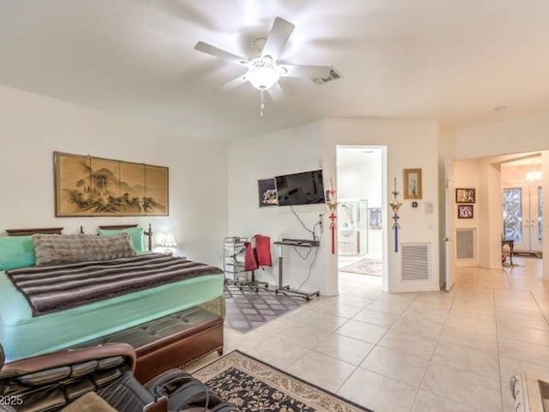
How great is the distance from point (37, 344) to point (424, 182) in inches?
204

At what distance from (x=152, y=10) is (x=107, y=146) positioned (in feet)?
9.30

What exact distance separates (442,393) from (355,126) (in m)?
3.77

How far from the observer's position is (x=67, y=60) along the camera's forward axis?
2.82 meters

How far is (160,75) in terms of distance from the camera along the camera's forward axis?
314 centimetres

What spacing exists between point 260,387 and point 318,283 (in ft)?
8.73

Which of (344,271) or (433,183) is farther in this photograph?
(344,271)

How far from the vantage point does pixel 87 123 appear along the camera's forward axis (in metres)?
4.13

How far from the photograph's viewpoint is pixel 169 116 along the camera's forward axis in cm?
449

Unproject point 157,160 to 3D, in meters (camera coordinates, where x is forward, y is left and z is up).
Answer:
(4.98, 2.07, 0.81)

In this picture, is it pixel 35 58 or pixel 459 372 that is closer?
pixel 459 372

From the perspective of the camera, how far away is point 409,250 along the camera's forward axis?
15.5 feet

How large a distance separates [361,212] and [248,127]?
5294mm

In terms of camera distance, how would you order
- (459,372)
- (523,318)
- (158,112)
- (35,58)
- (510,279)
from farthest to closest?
(510,279)
(158,112)
(523,318)
(35,58)
(459,372)

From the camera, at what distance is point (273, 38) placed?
210 cm

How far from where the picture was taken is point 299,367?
2.46 metres

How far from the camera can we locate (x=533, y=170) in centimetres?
827

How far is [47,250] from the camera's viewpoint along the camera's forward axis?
324 cm

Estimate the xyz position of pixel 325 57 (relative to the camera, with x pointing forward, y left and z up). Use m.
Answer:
(2.75, -0.50, 1.47)

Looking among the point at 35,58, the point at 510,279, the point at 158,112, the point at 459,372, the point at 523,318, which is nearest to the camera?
the point at 459,372

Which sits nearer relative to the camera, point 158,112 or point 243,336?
point 243,336

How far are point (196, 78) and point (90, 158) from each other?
216 cm

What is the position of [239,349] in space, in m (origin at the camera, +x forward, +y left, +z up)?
(2.80, 0.35, -1.43)
